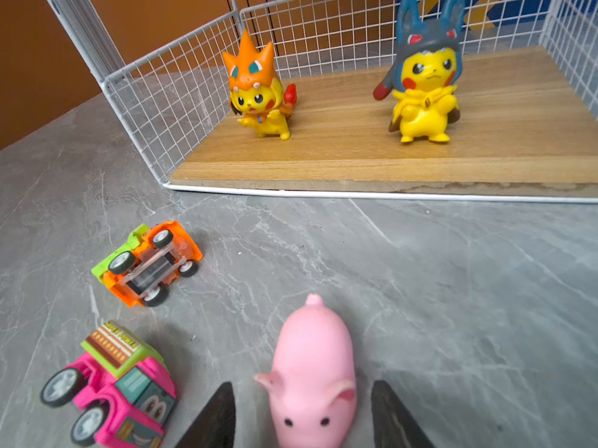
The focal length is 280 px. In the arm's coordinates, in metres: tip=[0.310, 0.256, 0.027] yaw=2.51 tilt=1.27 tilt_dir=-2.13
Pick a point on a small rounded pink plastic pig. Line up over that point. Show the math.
Small rounded pink plastic pig: at (311, 380)
Where the gripper would land: (299, 394)
Offset right in the picture ≈ 0.005 m
Offset up in the picture ≈ 0.001 m
Picture right, in the arm's axes = (cos(yaw), sin(yaw)) = (cos(2.51), sin(2.51)) = (-0.807, 0.590)
Picture up, in the arm's axes = (-sin(yaw), cos(yaw)) = (-0.590, -0.807)
Move = offset right · picture right + offset up · picture up = 0.005 · (-0.807, 0.590) + 0.001 · (-0.590, -0.807) = (-0.005, 0.002) m
New position = tip + move = (0.310, 0.256) + (-0.005, 0.002) = (0.305, 0.258) m
Distance to move = √((-0.005)² + 0.002²) = 0.005 m
Lined up already (within 0.02 m)? 0.005 < 0.02, so yes
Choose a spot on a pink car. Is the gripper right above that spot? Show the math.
Pink car: at (117, 384)
Where the gripper would land: (299, 394)
Offset right in the picture ≈ -0.069 m
Offset up in the picture ≈ 0.006 m
Picture right, in the arm's axes = (cos(yaw), sin(yaw)) = (cos(2.51), sin(2.51)) = (-0.807, 0.590)
Picture up, in the arm's axes = (-sin(yaw), cos(yaw)) = (-0.590, -0.807)
Move = offset right · picture right + offset up · picture up = -0.069 · (-0.807, 0.590) + 0.006 · (-0.590, -0.807) = (0.052, -0.046) m
New position = tip + move = (0.310, 0.256) + (0.052, -0.046) = (0.362, 0.210) m
Distance to move = √(0.052² + (-0.046)²) = 0.069 m
Lined up (within 0.02 m)? 0.069 ≥ 0.02, so no
